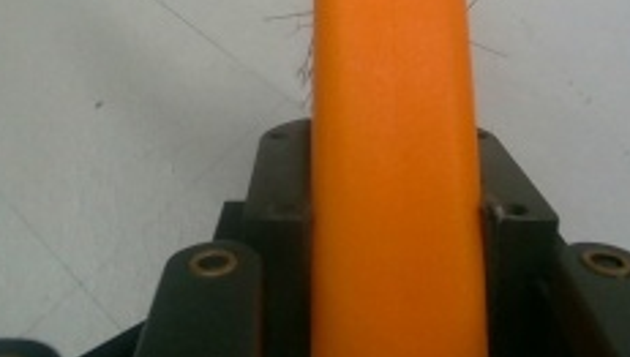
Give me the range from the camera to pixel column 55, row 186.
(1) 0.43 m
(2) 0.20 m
2
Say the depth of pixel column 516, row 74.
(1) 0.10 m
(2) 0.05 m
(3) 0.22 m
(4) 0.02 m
3
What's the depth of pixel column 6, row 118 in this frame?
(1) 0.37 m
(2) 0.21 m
2
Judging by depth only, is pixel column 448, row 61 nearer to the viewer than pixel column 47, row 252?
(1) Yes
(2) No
1
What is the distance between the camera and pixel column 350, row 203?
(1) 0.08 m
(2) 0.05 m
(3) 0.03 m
1
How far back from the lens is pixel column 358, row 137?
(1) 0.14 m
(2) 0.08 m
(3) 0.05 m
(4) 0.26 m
2
